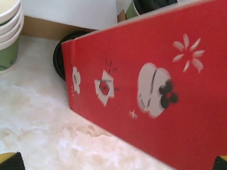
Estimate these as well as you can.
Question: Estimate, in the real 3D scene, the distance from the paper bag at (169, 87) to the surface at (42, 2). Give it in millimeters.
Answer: approx 294 mm

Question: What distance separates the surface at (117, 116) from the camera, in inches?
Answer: The camera is 8.0 in from the surface at (117, 116).

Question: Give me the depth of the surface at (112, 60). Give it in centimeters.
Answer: The surface at (112, 60) sits about 19.2 cm away.

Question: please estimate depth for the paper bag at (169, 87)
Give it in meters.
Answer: 0.140 m from the camera.

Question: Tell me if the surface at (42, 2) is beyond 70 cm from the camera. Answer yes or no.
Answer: No

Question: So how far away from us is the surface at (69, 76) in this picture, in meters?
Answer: Somewhere near 0.294 m.

